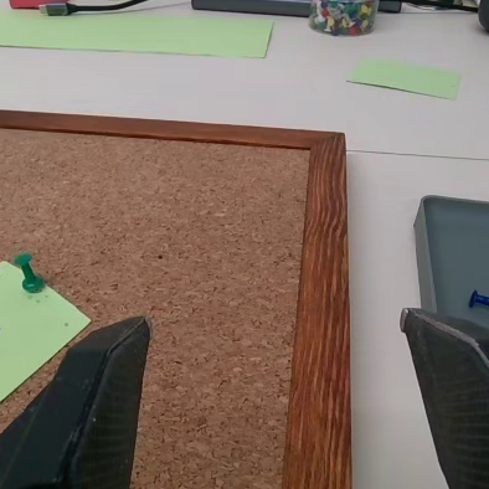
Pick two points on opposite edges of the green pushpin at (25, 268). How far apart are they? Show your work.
Actual size ≈ 1.5 cm
Edge pixels: (18, 254), (37, 292)
Size in the image = √((37 − 18)² + (292 − 254)²) = 42 px
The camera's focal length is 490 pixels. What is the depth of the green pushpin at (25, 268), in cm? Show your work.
Depth = focal length × actual size / size in the image = 490 × 1.5 / 42 = 17.5 cm
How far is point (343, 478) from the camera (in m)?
0.13
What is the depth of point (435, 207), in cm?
22.7
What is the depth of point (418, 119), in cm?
31.8
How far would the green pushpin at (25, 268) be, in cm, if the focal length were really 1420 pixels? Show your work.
Depth = focal length × actual size / size in the image = 1420 × 1.5 / 42 = 50.7 cm
